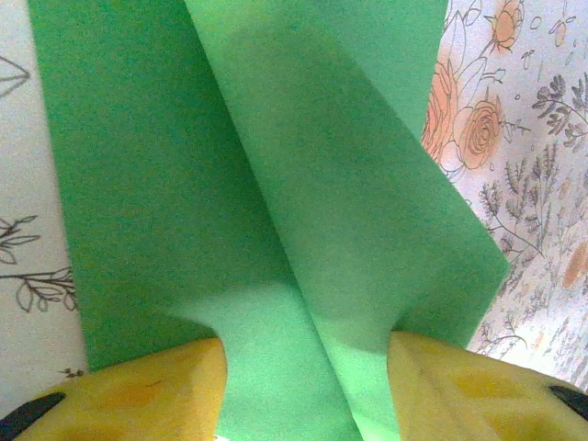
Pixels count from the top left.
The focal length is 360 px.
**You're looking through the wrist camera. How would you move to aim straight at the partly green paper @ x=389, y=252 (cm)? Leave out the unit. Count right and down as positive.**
(+2.1, -2.6)

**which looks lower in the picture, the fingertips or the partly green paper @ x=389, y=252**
the fingertips

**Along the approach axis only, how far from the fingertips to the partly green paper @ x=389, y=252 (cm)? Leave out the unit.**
0.7

